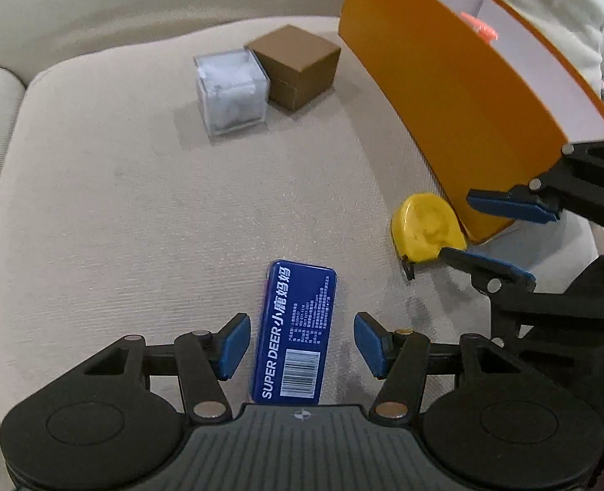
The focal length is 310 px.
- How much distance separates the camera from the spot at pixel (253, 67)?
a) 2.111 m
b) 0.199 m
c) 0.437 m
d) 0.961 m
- b
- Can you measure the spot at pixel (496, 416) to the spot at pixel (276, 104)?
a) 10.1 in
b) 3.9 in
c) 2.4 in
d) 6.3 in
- a
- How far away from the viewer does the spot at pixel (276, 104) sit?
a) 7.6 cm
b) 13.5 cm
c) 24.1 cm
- c
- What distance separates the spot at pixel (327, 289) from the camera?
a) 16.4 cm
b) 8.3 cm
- a
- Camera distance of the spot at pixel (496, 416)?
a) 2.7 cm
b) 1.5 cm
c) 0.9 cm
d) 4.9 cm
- d
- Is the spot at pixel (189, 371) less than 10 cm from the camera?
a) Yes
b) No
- a
